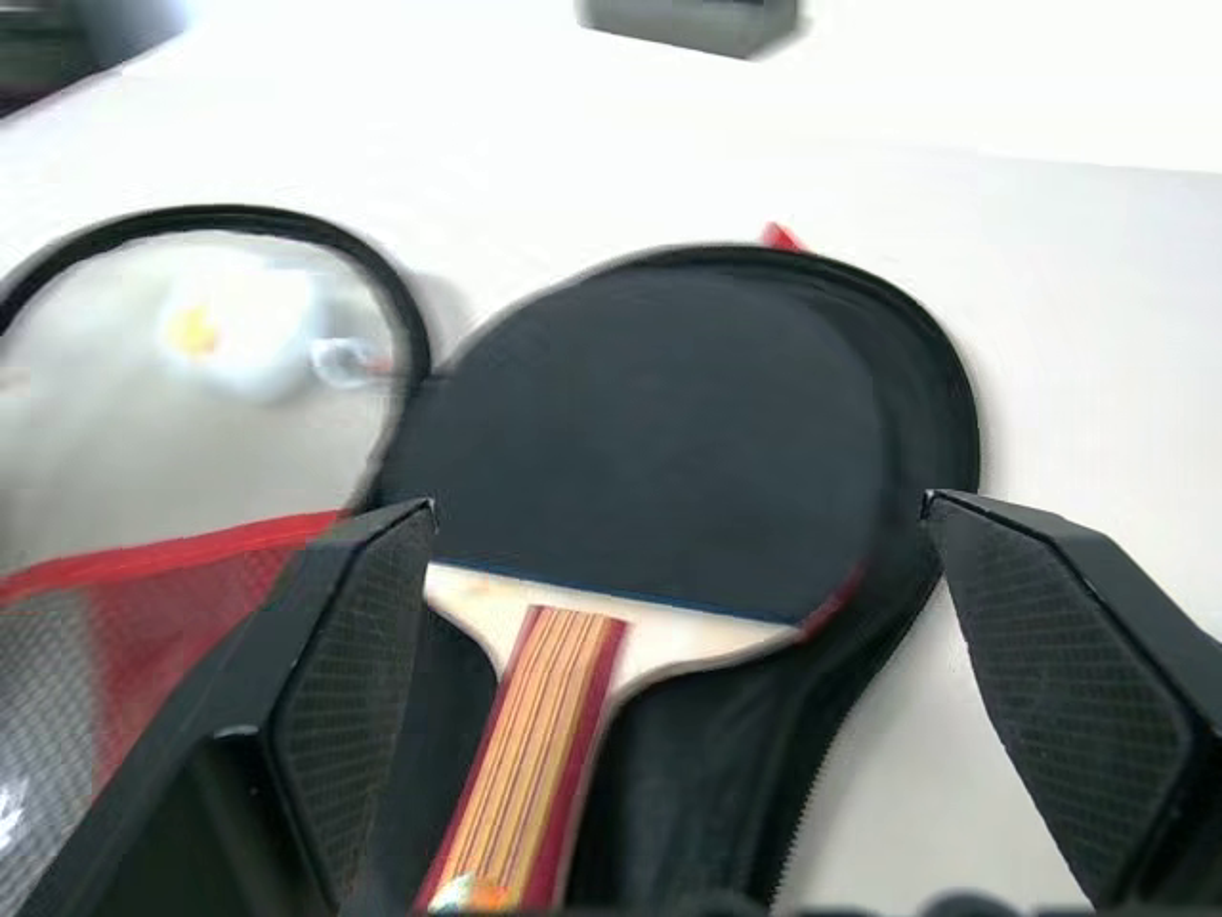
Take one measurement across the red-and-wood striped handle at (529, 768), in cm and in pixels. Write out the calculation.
Actual span ≈ 2.5 cm
Opposite edges: (480, 749), (582, 789)
Apparent span = √((582 - 480)² + (789 - 749)²) = 110 px
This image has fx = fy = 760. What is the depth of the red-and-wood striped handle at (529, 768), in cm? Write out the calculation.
Depth = focal length × actual span / apparent span = 760 × 2.5 / 110 = 17.3 cm
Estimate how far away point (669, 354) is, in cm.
27.4
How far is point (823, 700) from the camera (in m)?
0.192
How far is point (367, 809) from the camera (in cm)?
7.8
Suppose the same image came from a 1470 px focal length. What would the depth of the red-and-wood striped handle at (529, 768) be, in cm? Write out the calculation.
Depth = focal length × actual span / apparent span = 1470 × 2.5 / 110 = 33.4 cm
